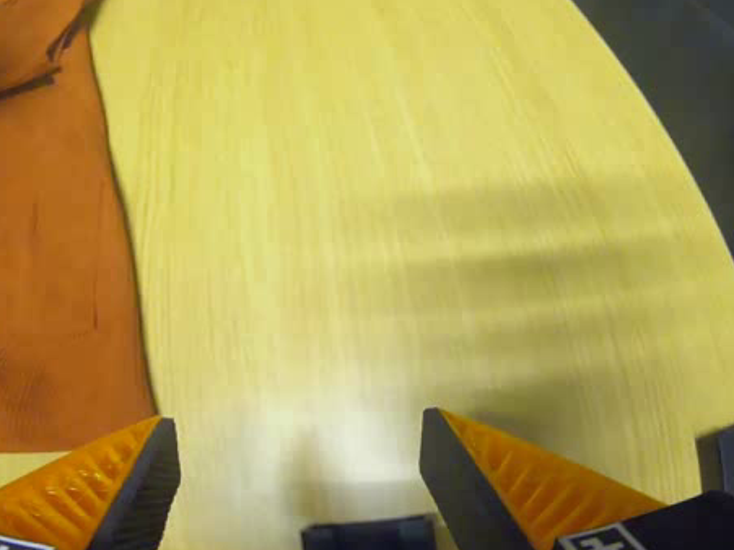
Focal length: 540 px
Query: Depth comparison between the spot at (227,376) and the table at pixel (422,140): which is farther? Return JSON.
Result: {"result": "table at pixel (422,140)"}
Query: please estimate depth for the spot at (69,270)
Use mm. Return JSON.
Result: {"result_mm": 266}
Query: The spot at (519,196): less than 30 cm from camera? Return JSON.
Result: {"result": true}
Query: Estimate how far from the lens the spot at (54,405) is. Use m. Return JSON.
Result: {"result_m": 0.231}
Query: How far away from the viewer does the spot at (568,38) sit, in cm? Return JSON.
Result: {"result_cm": 29.0}
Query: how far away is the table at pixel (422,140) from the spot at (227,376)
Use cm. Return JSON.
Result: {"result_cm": 17.1}
